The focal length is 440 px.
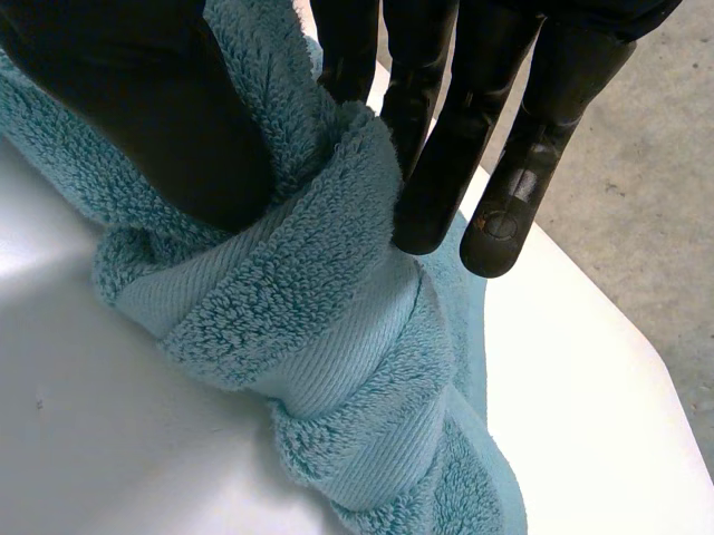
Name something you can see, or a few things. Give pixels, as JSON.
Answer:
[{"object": "towel", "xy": [301, 336]}]

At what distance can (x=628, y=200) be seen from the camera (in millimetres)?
606

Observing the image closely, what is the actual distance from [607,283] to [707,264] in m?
0.123

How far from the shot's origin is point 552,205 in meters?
0.648

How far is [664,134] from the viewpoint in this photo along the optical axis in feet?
1.855

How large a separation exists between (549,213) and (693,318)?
0.248m

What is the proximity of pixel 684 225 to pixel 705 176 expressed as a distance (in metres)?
0.067

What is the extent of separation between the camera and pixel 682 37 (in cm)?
52.7

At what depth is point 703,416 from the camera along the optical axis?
65.8cm

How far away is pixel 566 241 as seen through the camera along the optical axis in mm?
656

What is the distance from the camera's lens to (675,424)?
0.475m

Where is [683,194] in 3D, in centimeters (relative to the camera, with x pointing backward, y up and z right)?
(-57.8, 9.2, 43.8)

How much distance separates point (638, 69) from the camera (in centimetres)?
55.4

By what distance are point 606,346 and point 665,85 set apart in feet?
1.113

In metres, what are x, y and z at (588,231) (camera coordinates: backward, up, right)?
(-0.640, 0.048, 0.345)
